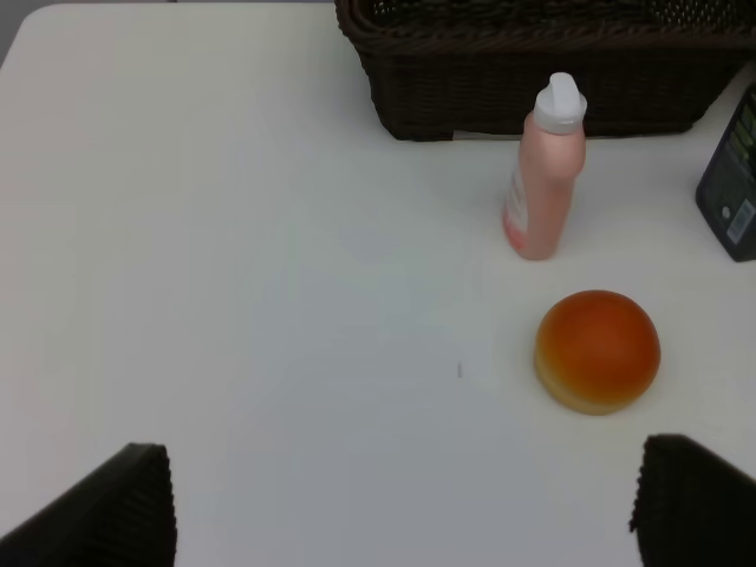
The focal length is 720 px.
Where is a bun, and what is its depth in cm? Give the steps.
Location: (597, 341)
Edges: (535, 352), (659, 352)
Size in pixels = 659 − 535 = 124 px
Real size ≈ 6.5 cm
Depth = focal length × real size ÷ size in pixels = 720 × 6.5 ÷ 124 = 37.7 cm
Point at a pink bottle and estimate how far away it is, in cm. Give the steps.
Location: (552, 147)
Edges: (519, 159), (577, 174)
Size in pixels = √((577 − 519)² + (174 − 159)²) = 60 px
Real size ≈ 3.6 cm
Depth = focal length × real size ÷ size in pixels = 720 × 3.6 ÷ 60 = 43.2 cm
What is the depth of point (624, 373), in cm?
38.4
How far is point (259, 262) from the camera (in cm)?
47.6
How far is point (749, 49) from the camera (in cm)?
43.9
